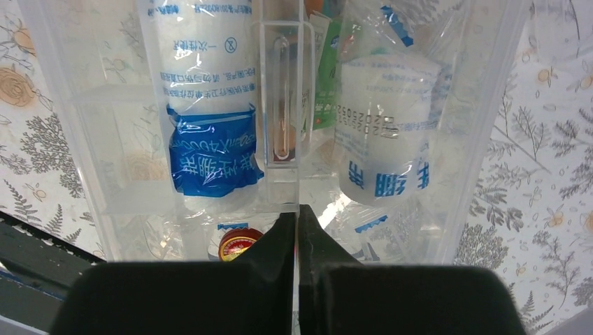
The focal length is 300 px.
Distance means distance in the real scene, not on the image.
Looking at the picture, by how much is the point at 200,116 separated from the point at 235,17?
0.117 feet

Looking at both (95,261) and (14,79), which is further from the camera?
(95,261)

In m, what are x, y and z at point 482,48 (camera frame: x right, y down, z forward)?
(0.136, -0.091, 0.222)

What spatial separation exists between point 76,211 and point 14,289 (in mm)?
127

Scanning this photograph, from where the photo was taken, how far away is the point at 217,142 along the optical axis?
0.357ft

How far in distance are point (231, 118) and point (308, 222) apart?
47 mm

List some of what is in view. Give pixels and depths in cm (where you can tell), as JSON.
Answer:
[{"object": "small red-capped jar", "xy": [238, 246]}, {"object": "green sachet", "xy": [324, 84], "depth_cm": 22.3}, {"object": "blue label", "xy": [210, 133], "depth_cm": 10.8}]

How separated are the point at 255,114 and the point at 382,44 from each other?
0.138 meters

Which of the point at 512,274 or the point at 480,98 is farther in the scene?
the point at 512,274

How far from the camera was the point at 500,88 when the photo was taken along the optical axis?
234 mm

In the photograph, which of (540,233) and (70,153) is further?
(540,233)

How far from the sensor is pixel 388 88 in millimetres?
167

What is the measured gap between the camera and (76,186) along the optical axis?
0.255 m

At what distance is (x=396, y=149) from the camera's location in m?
0.179

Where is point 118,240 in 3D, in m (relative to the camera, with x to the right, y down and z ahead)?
(-0.170, 0.065, 0.282)

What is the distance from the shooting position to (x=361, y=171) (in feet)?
0.635

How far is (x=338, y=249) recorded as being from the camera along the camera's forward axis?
8.8cm

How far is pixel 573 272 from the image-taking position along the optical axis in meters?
0.331
